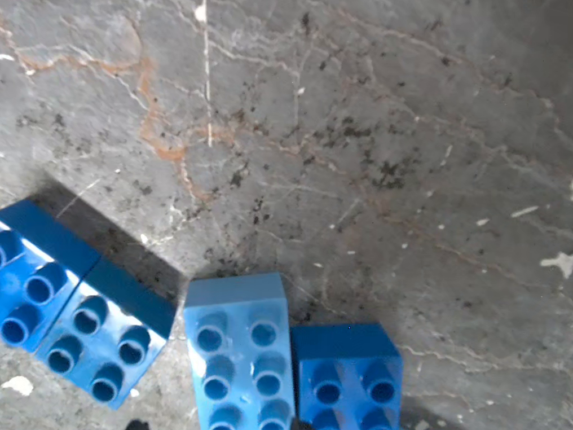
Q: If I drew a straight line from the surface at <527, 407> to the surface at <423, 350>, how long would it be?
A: Between the surface at <527, 407> and the surface at <423, 350>, the distance is 4.7 cm.
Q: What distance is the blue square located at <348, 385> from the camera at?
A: Measured from the camera, the blue square located at <348, 385> is 12.1 cm away.
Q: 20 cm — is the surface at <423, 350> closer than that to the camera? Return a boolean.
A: True
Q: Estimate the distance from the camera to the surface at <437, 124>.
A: From the lens, the surface at <437, 124> is about 12.6 cm away.
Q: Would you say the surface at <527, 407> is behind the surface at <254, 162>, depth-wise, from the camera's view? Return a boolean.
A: True
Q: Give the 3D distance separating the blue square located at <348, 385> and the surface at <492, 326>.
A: Going straight from the blue square located at <348, 385> to the surface at <492, 326> covers 6.0 cm.
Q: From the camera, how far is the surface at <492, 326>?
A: Judging by eye, the surface at <492, 326> is 14.7 cm from the camera.
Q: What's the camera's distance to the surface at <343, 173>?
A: The surface at <343, 173> lies at roughly 12.6 cm from the camera.
